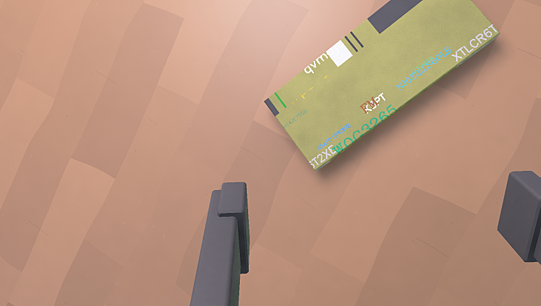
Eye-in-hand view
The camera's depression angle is 76 degrees.
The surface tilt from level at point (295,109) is 0 degrees.
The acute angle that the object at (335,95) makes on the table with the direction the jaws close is 34 degrees.
